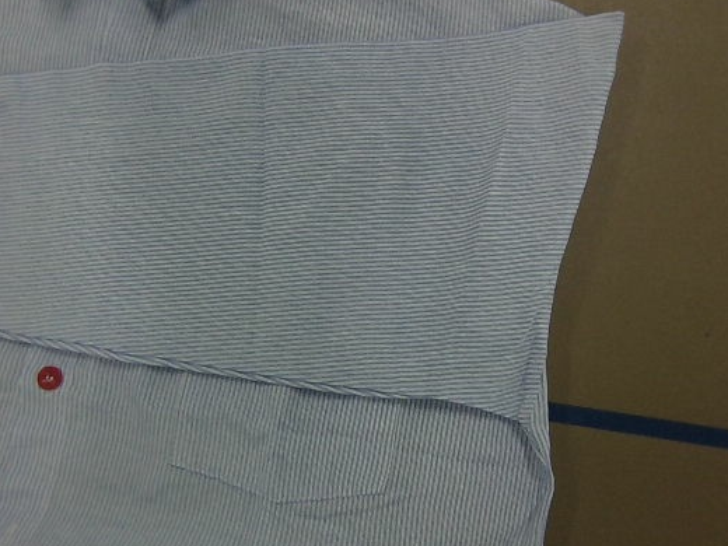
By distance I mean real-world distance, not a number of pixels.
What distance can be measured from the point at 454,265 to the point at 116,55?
0.22 metres

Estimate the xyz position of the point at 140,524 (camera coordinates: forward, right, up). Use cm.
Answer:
(32.4, -11.3, -12.7)

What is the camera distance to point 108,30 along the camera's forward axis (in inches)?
14.45

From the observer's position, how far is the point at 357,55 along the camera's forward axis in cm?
36.3

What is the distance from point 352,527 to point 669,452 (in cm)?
16.6

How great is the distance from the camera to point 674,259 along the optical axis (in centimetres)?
34.4

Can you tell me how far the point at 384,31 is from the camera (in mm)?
366

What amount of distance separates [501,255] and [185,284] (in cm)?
16.9

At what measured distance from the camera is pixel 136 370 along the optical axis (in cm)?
33.8

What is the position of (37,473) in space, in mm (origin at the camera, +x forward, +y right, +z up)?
(331, -169, -104)

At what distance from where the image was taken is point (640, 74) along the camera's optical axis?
0.36 m

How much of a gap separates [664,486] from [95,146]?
13.82 inches

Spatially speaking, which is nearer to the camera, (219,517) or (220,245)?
(219,517)

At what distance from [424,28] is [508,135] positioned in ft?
0.25

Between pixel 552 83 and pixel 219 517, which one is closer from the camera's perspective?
pixel 219 517

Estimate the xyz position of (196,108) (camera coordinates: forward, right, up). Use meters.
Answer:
(0.360, -0.093, 0.091)

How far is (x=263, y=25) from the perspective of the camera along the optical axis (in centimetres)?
36.6

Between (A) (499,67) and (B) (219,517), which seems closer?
(B) (219,517)

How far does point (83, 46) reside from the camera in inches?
14.41

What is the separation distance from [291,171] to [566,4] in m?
0.18

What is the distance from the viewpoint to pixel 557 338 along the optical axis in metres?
0.34
